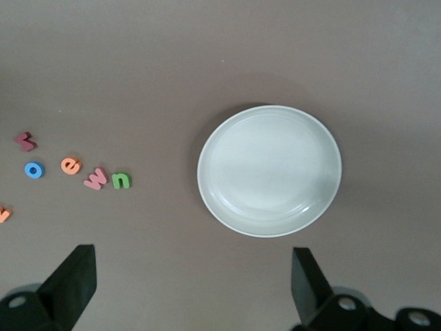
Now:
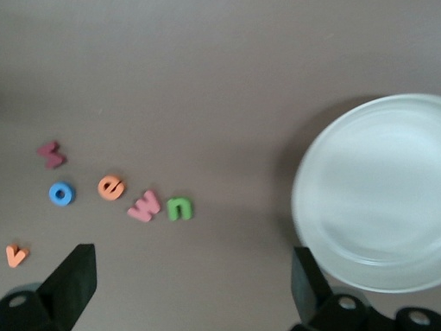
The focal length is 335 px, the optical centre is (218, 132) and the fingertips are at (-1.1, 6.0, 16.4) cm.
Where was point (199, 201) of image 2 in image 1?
[135, 175]
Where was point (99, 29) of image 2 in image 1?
[56, 50]
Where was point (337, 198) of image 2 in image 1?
[231, 174]
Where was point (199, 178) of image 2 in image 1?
[134, 159]
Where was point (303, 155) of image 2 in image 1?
[204, 144]
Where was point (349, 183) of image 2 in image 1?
[239, 164]
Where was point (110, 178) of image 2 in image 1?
[69, 159]
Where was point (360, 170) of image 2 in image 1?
[246, 155]
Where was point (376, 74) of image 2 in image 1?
[257, 88]
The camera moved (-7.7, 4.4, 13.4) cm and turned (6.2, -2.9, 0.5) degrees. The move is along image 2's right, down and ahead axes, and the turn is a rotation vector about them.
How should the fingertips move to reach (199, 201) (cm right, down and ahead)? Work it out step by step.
Same point in image 1: (135, 175)
Lens distortion: small
With the camera's turn undone = (135, 175) rotated by (-6.2, 2.9, -0.5) degrees = (152, 212)
Parallax in x = 152 - 199 = -47 px
Pixels from centre = 152 - 218 = -66 px
Depth = (focal length * move right - pixels from centre * move ahead) / parallax = (335 * (-7.7) - (-66) * 13.4) / (-47) = (-2579.5 - (-884.4)) / (-47) = -1695.1 / (-47) = 36.1 cm
Right of the camera = (x - centre x) * depth / focal length = (199 - 218) * 36.1 / 335 = -2.0 cm
Down from the camera = (y - centre y) * depth / focal length = (201 - 132) * 36.1 / 335 = 7.4 cm
Offset = (right, down, depth) - fingertips = (-2.0, 7.4, 36.1) - (-1.1, 6.0, 16.4) = (-0.9, 1.4, 19.7) cm
Between the fingers? no
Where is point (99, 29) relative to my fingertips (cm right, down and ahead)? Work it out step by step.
Same point in image 1: (56, 50)
Lens distortion: small
With the camera's turn undone = (56, 50) rotated by (-6.2, 2.9, -0.5) degrees = (79, 90)
Parallax in y = 90 - 29 = 61 px
Pixels from centre = 90 - 132 = -42 px
Depth = (focal length * move down - pixels from centre * move ahead) / parallax = (335 * 4.4 - (-42) * 13.4) / 61 = (1474 - (-562.8)) / 61 = 2036.8 / 61 = 33.4 cm
Right of the camera = (x - centre x) * depth / focal length = (99 - 218) * 33.4 / 335 = -11.9 cm
Down from the camera = (y - centre y) * depth / focal length = (29 - 132) * 33.4 / 335 = -10.3 cm
Offset = (right, down, depth) - fingertips = (-11.9, -10.3, 33.4) - (-1.1, 6.0, 16.4) = (-10.8, -16.3, 17.0) cm
Between the fingers? no
